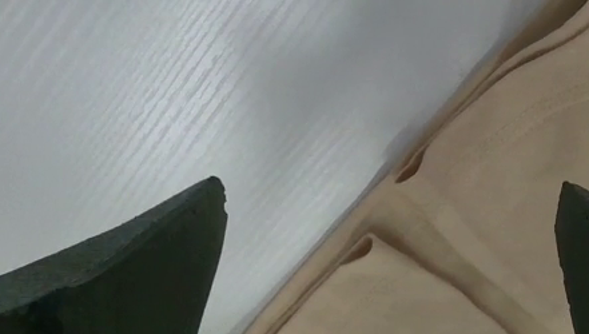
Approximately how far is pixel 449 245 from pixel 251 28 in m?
0.108

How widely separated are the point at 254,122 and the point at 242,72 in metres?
0.018

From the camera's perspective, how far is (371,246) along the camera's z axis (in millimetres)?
219

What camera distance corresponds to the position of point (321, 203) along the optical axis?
0.708 feet

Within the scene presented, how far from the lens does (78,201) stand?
0.729ft

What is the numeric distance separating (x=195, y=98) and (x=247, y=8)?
0.118 ft

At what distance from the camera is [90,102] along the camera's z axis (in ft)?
0.692

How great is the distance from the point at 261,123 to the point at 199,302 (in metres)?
0.084

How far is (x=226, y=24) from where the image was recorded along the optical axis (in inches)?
7.85

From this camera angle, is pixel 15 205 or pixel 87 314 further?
pixel 15 205

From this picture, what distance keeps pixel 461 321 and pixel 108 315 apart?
165mm

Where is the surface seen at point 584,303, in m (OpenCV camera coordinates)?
(0.064, 0.030, 0.120)

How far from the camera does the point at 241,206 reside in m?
0.218

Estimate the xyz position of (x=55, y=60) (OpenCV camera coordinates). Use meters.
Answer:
(-0.079, -0.036, 0.208)

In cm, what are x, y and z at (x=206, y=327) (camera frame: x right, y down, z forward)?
(-3.2, 6.1, 23.4)

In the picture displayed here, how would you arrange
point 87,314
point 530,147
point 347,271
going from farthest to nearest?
point 347,271 → point 530,147 → point 87,314

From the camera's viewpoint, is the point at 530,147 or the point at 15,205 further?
the point at 15,205

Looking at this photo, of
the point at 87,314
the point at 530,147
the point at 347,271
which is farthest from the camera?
the point at 347,271

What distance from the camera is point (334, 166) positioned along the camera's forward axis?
0.693 feet

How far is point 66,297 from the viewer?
0.085 m

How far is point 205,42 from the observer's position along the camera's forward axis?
0.202 metres

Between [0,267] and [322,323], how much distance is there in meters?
0.119
